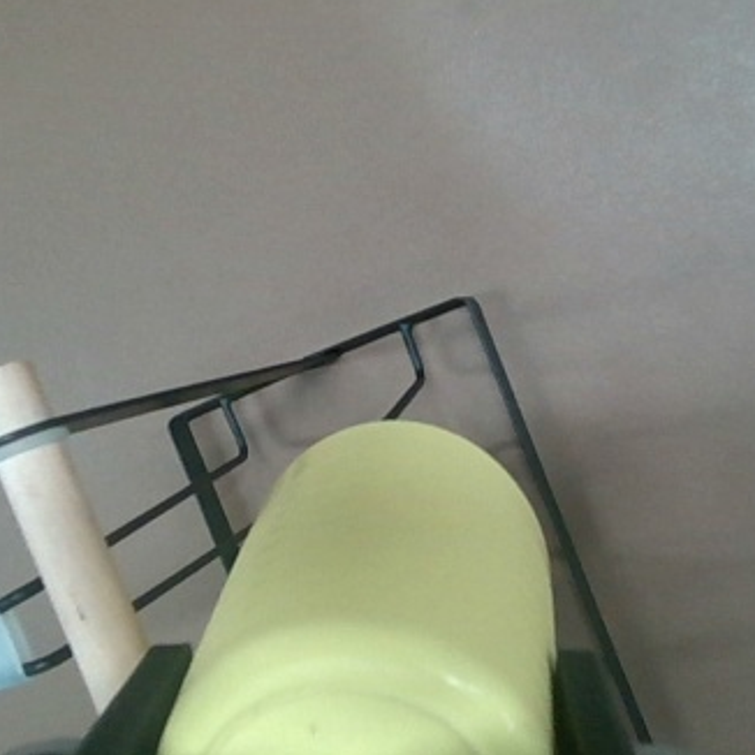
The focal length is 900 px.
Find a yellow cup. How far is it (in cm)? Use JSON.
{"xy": [364, 665], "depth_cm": 11.8}
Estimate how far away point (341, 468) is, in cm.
17.8
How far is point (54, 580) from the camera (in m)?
0.18
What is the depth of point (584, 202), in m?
0.32
